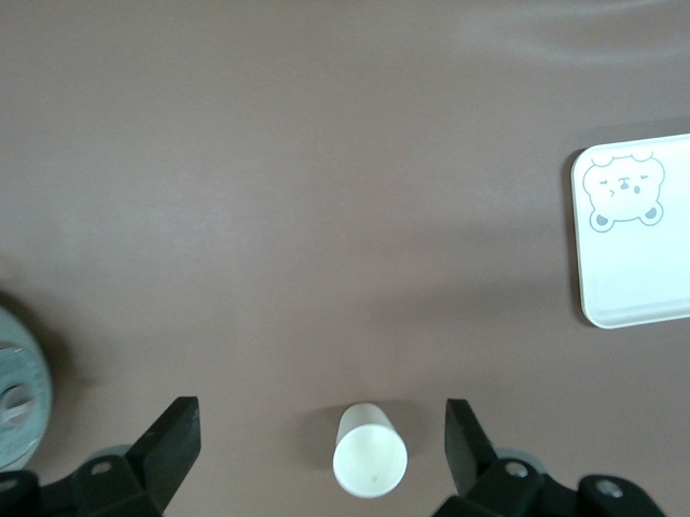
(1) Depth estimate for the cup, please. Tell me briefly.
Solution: 43.1 centimeters.
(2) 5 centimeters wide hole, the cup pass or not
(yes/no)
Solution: No.
